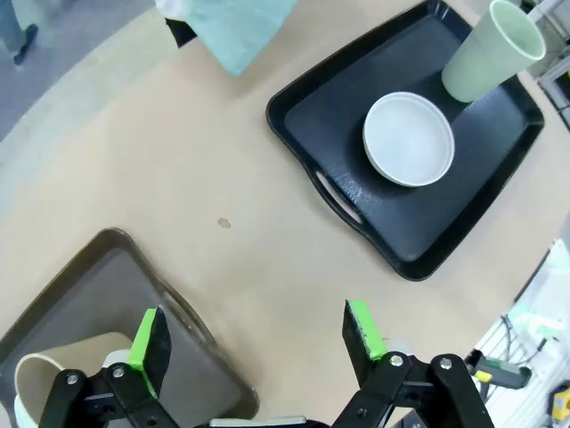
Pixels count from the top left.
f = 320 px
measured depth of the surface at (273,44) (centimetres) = 43.7
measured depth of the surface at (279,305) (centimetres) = 38.7
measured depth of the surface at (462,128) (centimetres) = 44.9
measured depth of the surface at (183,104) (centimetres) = 40.9
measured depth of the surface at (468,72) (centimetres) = 36.9
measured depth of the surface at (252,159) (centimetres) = 40.8
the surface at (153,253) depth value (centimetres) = 37.9
